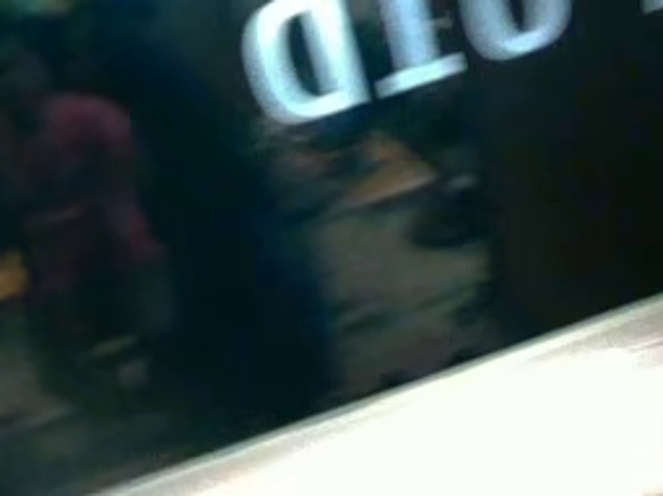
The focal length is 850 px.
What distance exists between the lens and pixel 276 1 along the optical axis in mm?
550

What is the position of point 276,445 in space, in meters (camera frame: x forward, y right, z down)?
(0.623, -0.041, 0.148)

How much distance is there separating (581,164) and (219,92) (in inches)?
10.48

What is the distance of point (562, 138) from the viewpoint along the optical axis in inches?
24.27

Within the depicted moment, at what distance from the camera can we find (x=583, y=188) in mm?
631

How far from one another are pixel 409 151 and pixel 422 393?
0.18m

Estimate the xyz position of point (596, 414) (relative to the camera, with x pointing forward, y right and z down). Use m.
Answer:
(0.652, 0.203, 0.128)

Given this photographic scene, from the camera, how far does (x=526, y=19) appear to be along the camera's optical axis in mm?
586

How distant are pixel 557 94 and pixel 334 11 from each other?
17.1 centimetres

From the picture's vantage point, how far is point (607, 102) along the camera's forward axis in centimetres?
61.6

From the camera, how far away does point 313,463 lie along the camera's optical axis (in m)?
0.61

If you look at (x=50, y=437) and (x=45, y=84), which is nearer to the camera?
(x=45, y=84)

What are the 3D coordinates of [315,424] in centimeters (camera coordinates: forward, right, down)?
(63.0, -1.2, 13.3)

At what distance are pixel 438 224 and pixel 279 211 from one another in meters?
0.12

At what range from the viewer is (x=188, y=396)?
2.010 ft

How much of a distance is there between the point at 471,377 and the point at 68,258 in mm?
301

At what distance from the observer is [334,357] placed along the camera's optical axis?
62.8 centimetres

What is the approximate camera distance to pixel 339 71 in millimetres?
571

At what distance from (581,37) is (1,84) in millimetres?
389

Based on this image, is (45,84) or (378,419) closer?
(45,84)
